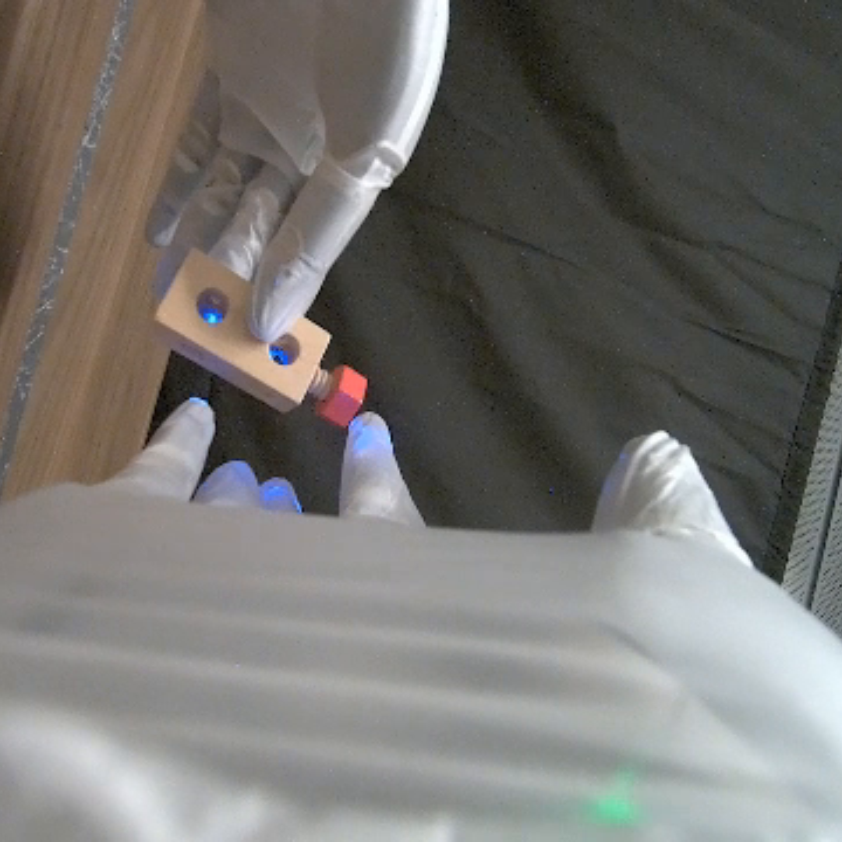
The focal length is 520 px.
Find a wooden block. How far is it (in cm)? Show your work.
Pixel: (221, 347)
Edges: (168, 289), (312, 375)
Apparent size = √((312 - 168)² + (375 - 289)²) = 168 px
Actual size ≈ 5.9 cm
Depth = focal length · actual size / apparent size = 520 · 5.9 / 168 = 18.3 cm
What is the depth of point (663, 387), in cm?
66.4
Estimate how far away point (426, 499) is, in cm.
63.2
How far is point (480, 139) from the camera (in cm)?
65.1
